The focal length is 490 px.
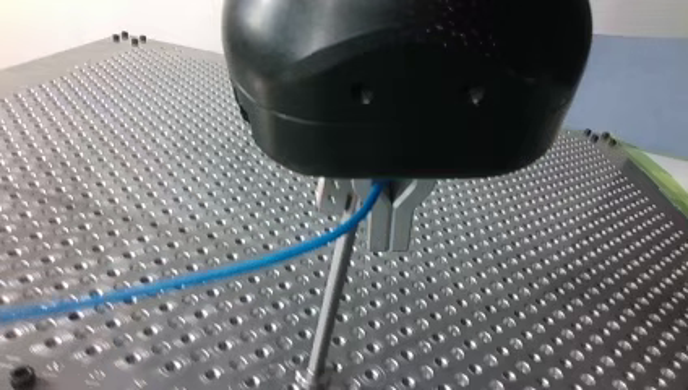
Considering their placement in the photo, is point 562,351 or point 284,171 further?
point 284,171

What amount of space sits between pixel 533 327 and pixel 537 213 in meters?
0.19

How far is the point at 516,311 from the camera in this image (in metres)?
0.34

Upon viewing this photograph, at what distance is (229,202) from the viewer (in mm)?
397

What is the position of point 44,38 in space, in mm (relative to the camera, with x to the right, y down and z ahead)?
(-687, -379, 1119)

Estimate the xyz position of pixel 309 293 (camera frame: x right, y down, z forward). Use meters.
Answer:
(-0.025, 0.056, 0.314)

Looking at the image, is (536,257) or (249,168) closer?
(536,257)

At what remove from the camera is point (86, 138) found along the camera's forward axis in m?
0.45

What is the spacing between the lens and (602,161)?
2.276ft

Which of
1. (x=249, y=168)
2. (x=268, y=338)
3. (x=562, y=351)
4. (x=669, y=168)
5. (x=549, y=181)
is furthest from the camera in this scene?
(x=669, y=168)

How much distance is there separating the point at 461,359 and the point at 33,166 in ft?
1.15

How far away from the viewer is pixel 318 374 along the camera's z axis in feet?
0.81

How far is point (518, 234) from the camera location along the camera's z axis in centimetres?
44.3

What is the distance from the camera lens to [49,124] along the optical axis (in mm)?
461

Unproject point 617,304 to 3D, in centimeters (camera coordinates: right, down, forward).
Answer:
(20.2, 7.4, 37.2)

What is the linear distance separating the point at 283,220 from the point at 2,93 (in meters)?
0.35

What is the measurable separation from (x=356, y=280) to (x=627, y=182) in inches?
18.40

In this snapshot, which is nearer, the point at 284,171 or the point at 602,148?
the point at 284,171

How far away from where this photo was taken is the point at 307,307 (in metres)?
0.30

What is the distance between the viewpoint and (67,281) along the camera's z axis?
28.2cm

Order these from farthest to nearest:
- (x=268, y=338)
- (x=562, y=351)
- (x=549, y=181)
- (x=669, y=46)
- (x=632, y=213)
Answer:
(x=669, y=46) > (x=549, y=181) > (x=632, y=213) > (x=562, y=351) > (x=268, y=338)

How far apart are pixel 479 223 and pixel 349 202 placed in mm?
276

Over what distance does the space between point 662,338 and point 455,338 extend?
159 millimetres
